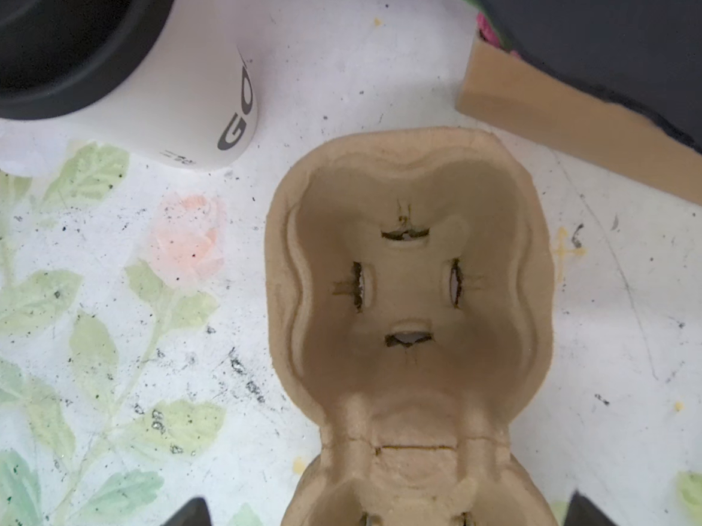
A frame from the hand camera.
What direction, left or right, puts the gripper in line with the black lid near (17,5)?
left

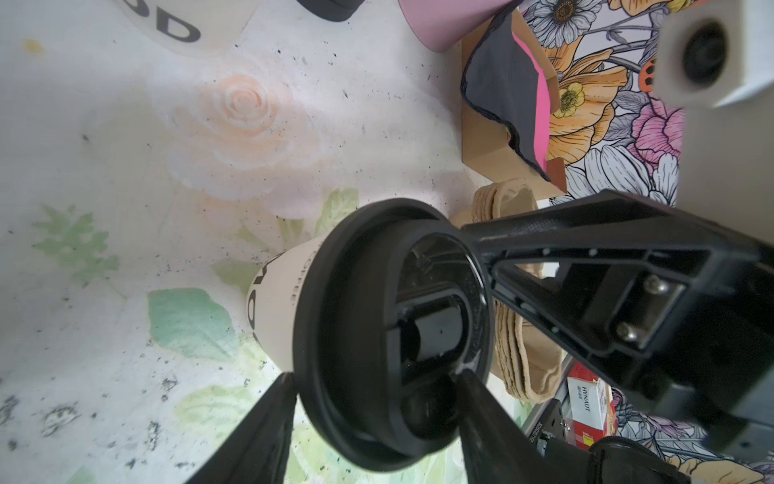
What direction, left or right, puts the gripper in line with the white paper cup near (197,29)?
left

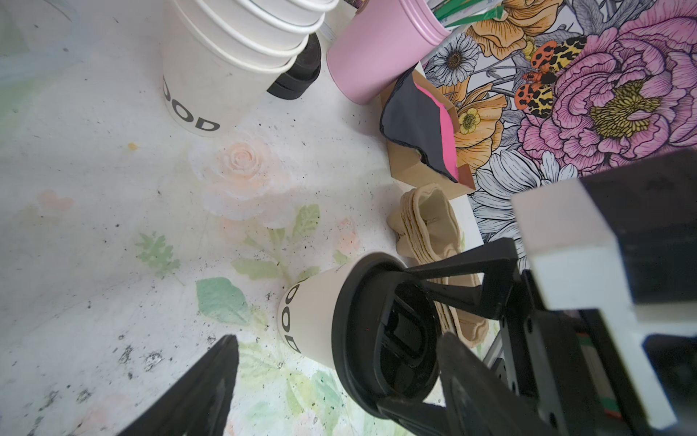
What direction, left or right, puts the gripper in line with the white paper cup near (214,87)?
left

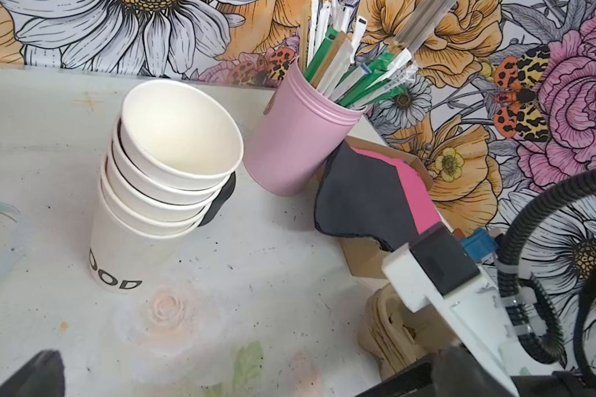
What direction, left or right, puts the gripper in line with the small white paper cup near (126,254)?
left

